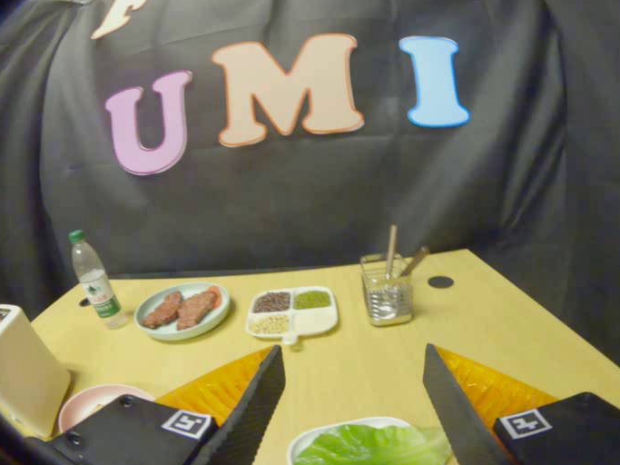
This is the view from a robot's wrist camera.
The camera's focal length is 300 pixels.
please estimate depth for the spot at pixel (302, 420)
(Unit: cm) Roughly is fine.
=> 28
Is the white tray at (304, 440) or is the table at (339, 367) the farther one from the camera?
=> table
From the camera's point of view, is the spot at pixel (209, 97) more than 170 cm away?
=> no
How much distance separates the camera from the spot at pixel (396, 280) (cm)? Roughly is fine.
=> 45
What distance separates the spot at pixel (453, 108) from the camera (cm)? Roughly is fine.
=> 67
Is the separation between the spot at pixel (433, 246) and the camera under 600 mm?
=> no
